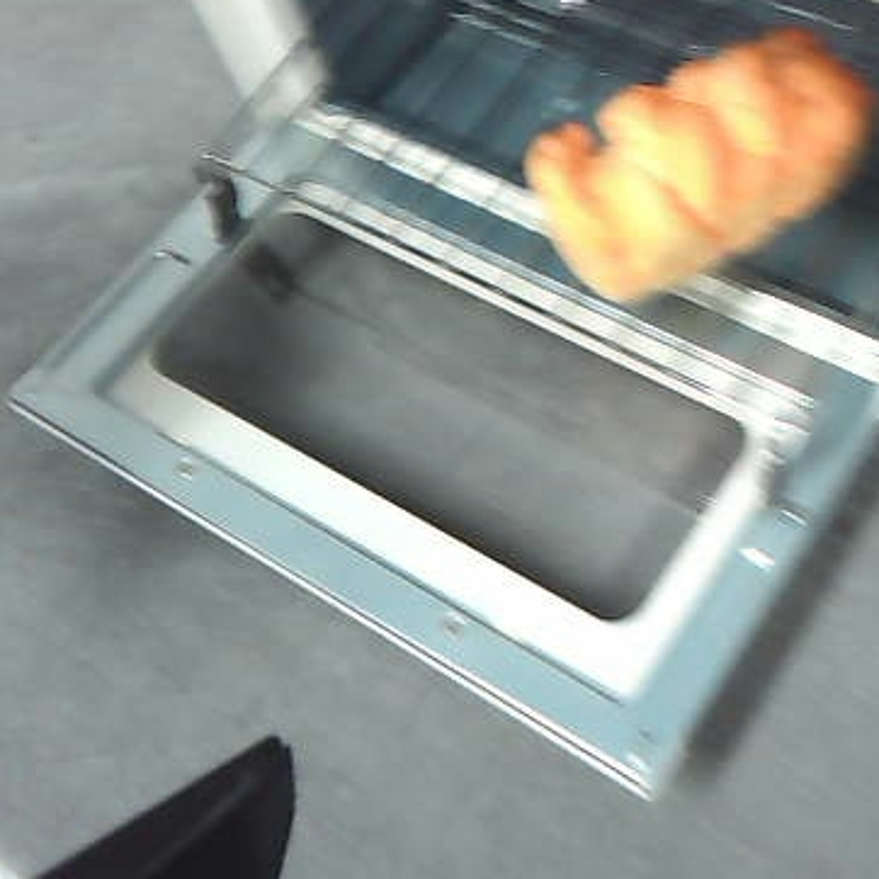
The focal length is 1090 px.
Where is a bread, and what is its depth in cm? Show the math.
Position in the image: (702, 151)
Endpoints: (555, 241), (857, 80)
Span in the image = sqrt((857 - 555)^2 + (241 - 80)^2) = 342 px
Physical span: about 10.7 cm
Depth = focal length * physical span / span in the image = 1090 * 10.7 / 342 = 34.1 cm
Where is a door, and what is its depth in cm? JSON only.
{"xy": [365, 564], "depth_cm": 39.2}
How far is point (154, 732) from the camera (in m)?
0.405
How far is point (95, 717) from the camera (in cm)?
40.9
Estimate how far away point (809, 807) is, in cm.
36.7
